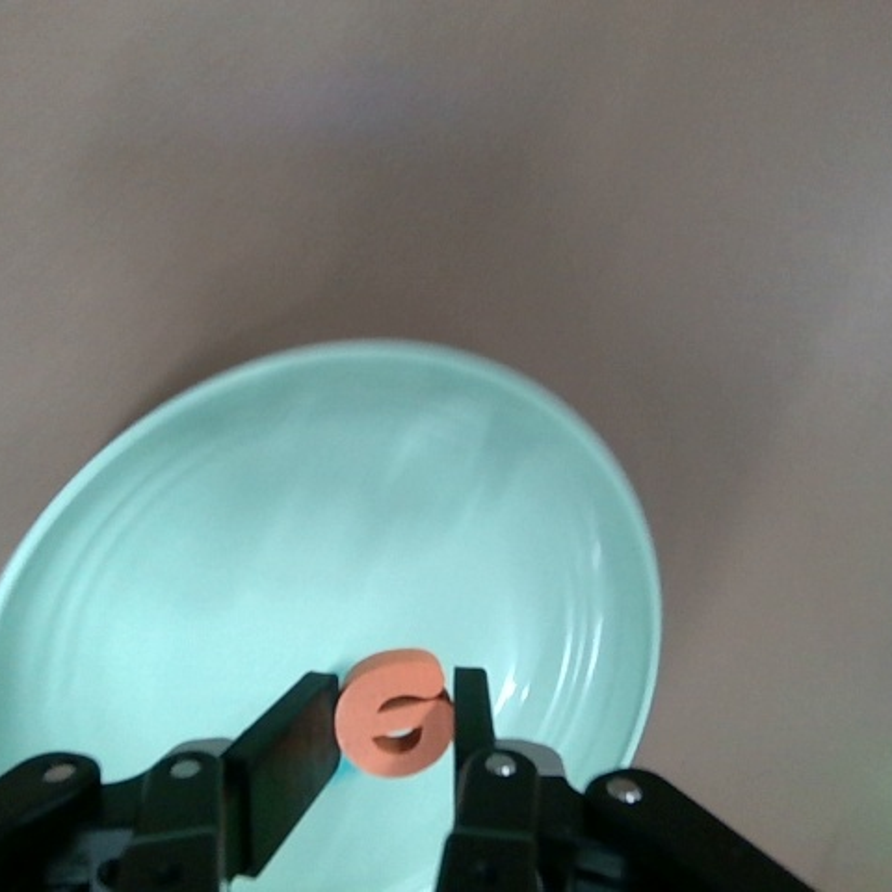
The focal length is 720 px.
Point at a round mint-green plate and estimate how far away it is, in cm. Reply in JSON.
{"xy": [337, 502], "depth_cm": 20.9}
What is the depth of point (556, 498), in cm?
22.8
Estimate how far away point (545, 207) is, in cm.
22.3
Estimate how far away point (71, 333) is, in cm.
18.0
